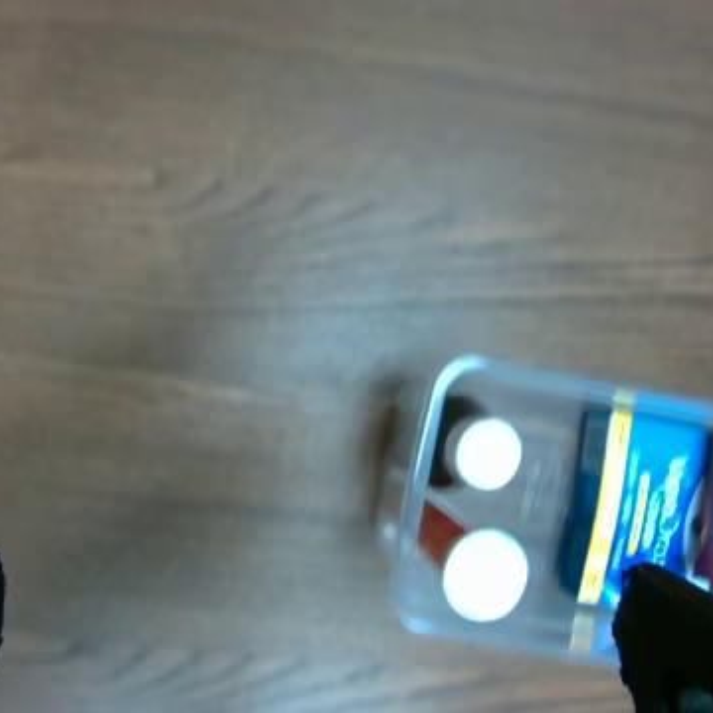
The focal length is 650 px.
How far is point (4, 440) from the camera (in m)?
0.37
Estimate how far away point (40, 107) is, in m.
0.38
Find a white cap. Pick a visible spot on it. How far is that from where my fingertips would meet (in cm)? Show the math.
Where the fingertips would meet: pixel (302, 586), depth ≈ 9.5 cm
White cap: pixel (488, 565), depth ≈ 26.0 cm
Forward = object depth − fingertip depth = 26.0 − 9.5 = 16.5 cm
Right of the fingertips ≈ 7.3 cm
Down from the fingertips ≈ 5.0 cm
Straight-line distance = √(forward² + right² + down²) = √(16.5² + 7.3² + 5.0²) = 18.7 cm
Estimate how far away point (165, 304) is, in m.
0.39
